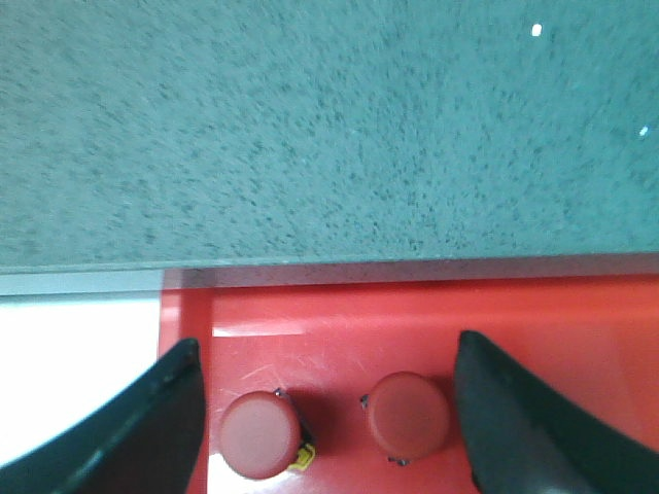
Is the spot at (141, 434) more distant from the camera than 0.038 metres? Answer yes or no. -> yes
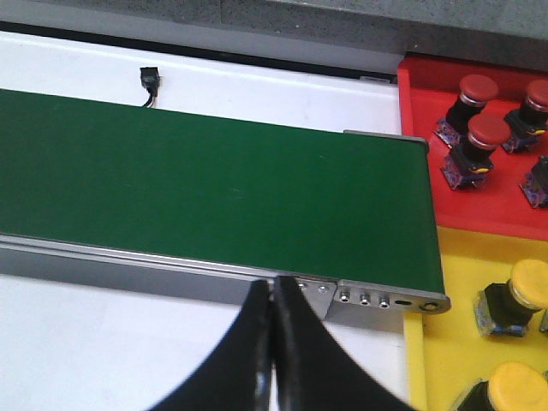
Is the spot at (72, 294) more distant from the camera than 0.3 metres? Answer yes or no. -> yes
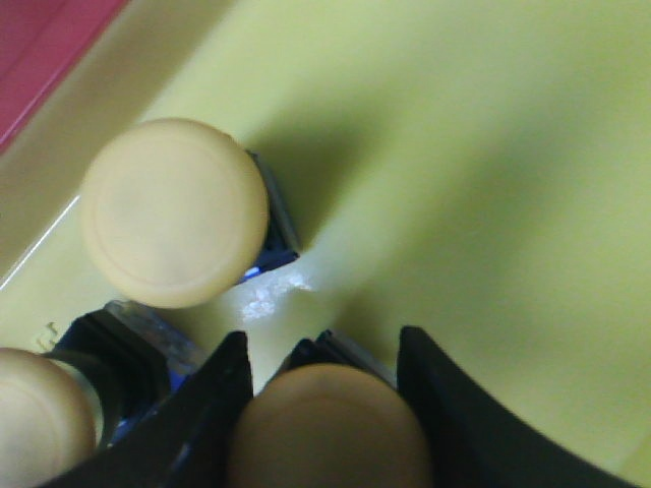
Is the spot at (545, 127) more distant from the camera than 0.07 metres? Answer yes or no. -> yes
